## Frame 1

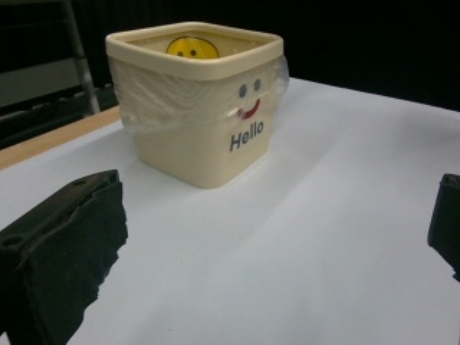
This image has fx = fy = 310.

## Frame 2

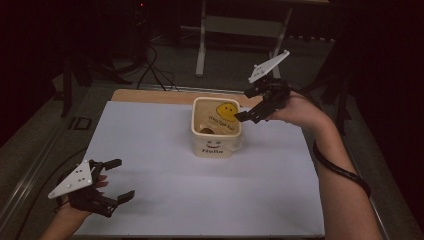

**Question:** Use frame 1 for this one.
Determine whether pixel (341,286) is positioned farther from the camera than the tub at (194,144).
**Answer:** No

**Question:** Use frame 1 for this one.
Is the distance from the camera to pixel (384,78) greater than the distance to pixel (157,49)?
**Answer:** Yes

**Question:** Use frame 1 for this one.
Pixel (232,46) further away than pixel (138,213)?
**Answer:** Yes

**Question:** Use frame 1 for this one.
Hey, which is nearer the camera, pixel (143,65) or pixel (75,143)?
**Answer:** It looks like pixel (143,65) is nearer.

